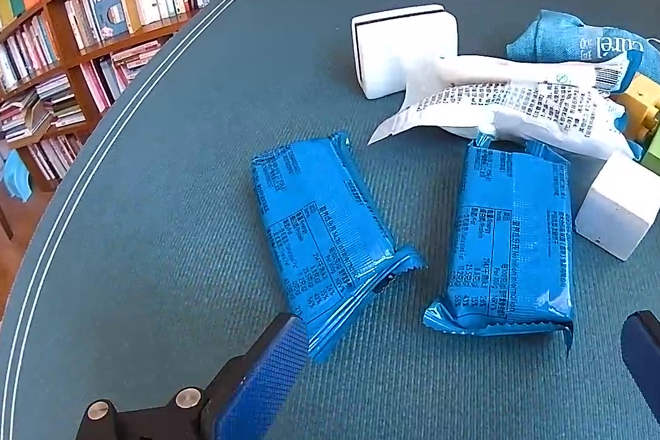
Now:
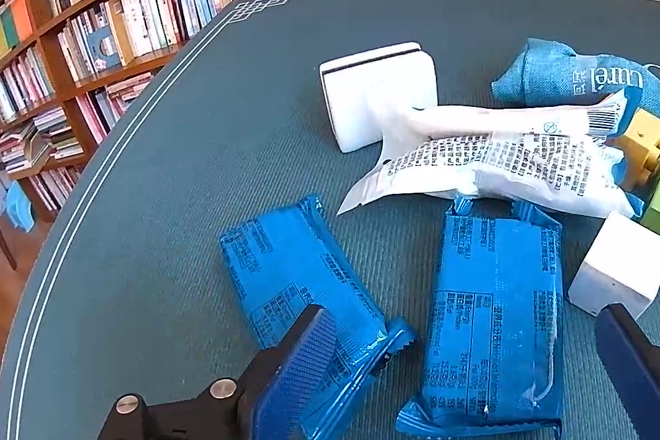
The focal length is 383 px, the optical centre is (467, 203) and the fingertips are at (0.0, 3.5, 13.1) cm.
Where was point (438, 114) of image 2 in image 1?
[463, 62]
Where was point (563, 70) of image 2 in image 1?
[572, 37]
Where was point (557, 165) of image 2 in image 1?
[567, 109]
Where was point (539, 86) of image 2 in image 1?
[550, 49]
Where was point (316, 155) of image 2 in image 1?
[342, 101]
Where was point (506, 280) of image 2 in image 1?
[523, 200]
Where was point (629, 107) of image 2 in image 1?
[630, 69]
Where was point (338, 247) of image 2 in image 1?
[360, 176]
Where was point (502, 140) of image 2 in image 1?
[519, 86]
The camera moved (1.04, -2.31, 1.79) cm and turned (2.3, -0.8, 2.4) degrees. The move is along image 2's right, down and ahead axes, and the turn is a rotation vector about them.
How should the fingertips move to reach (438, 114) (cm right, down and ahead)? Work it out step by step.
Match in image 1: (463, 62)
Lens distortion: too large to triangulate
Depth ≈ 16.6 cm
Right of the camera = (x - centre x) × depth / focal length = (438 - 467) × 16.6 / 383 = -1.3 cm
Down from the camera = (y - centre y) × depth / focal length = (114 - 203) × 16.6 / 383 = -3.9 cm
From the fingertips = (right, down, depth) - fingertips = (-1.3, -3.9, 16.6) - (0.0, 3.5, 13.1) = (-1.3, -7.4, 3.5) cm
Between the fingers? no
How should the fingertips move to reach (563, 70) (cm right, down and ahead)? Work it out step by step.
Match in image 1: (572, 37)
Lens distortion: too large to triangulate
Depth ≈ 20.6 cm
Right of the camera ≈ 5.5 cm
Down from the camera ≈ -7.6 cm
From the fingertips = (right, down, depth) - fingertips = (5.5, -7.6, 20.6) - (0.0, 3.5, 13.1) = (5.5, -11.1, 7.5) cm
Between the fingers? no
